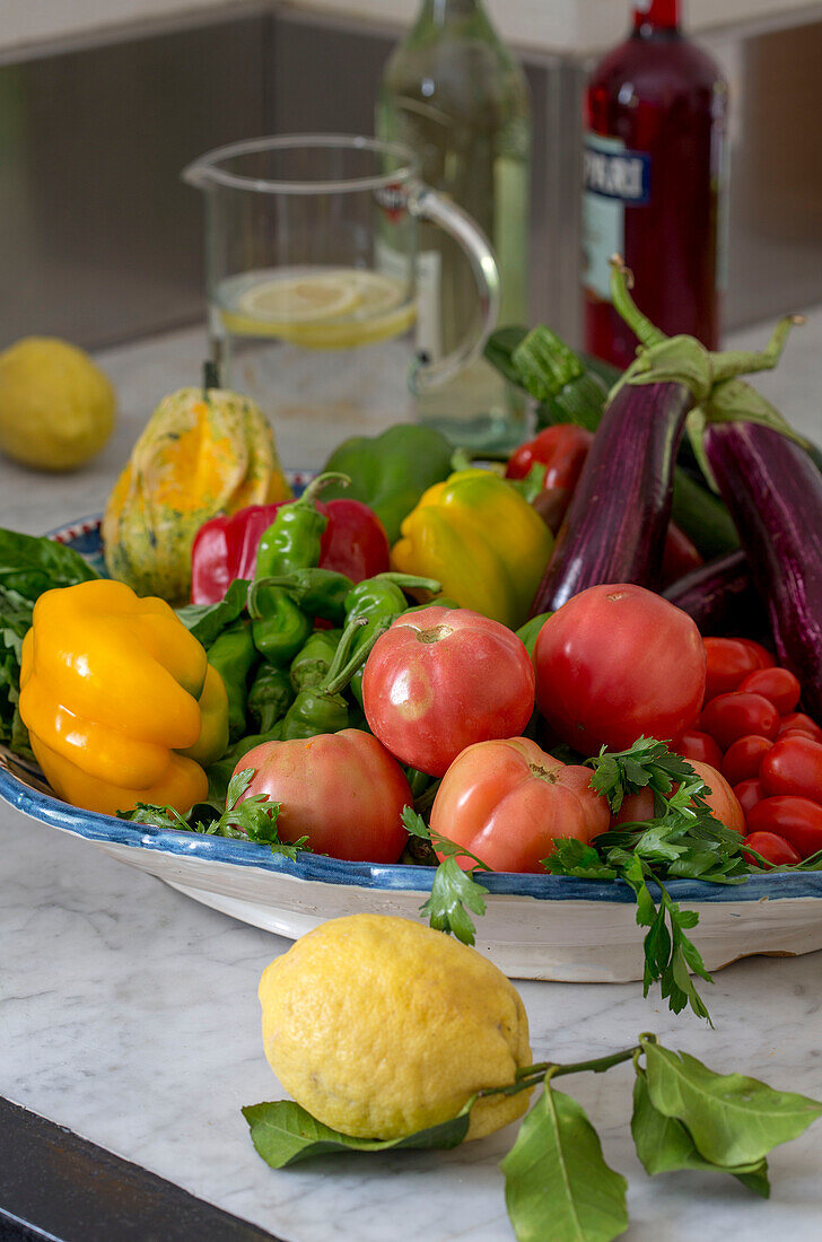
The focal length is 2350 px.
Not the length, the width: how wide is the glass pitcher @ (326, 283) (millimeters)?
Approximately 183mm.
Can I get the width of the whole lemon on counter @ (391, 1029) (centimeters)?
Approximately 7.6cm.
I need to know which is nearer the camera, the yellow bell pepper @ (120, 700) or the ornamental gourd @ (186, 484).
The yellow bell pepper.
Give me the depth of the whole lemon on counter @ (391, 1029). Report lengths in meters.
Approximately 0.803m.
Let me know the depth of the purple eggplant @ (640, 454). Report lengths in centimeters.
Approximately 109.8cm.
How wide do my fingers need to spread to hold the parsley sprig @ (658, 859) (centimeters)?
Approximately 7.1cm.
